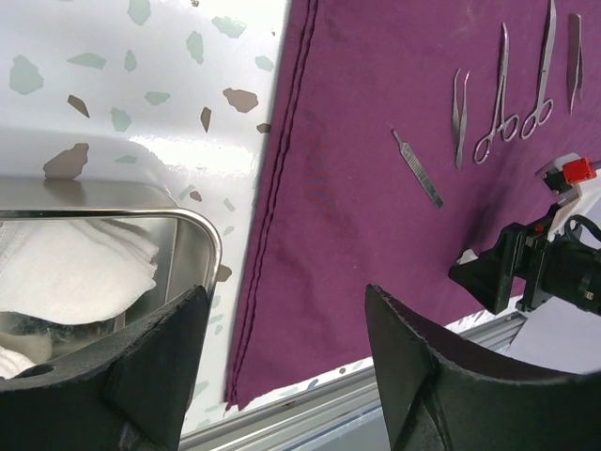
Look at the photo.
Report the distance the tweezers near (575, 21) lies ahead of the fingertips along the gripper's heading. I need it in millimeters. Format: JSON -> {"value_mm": 280}
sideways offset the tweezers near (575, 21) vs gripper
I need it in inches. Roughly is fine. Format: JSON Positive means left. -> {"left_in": -10}
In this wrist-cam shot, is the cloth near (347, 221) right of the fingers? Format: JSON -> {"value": true}
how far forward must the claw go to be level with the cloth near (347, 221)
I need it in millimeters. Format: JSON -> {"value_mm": 116}
